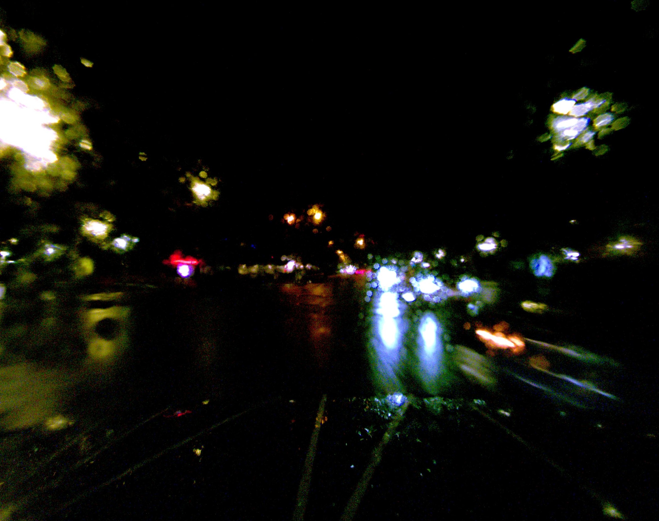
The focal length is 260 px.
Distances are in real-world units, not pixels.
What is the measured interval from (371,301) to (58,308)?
532 inches

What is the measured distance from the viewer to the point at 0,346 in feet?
19.1

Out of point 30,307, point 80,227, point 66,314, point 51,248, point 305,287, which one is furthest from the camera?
point 80,227

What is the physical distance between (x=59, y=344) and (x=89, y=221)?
62969 mm

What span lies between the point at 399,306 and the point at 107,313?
1122 centimetres

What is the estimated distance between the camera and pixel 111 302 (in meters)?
11.5

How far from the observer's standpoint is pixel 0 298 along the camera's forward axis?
45.5 feet

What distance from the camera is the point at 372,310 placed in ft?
28.4

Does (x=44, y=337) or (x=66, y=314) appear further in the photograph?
(x=66, y=314)

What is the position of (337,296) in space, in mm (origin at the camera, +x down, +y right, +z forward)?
(1897, 486, 13519)

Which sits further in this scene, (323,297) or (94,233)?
(94,233)

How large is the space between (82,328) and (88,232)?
167 ft

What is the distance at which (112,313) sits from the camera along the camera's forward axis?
983cm

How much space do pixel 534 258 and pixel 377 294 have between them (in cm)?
7182

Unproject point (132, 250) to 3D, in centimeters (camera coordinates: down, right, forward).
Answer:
(-231, -4492, 5835)

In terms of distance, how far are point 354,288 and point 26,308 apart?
17.3 metres

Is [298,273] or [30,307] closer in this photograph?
[30,307]

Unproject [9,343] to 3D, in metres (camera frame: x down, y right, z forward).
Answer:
(2.00, -7.67, 6.03)

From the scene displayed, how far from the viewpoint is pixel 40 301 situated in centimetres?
1359

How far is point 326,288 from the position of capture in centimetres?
1948

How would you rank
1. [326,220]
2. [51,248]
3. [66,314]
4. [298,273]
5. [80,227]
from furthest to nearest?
[326,220], [80,227], [298,273], [51,248], [66,314]

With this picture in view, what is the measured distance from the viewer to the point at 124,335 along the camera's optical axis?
6.64 m

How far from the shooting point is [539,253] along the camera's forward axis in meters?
65.8
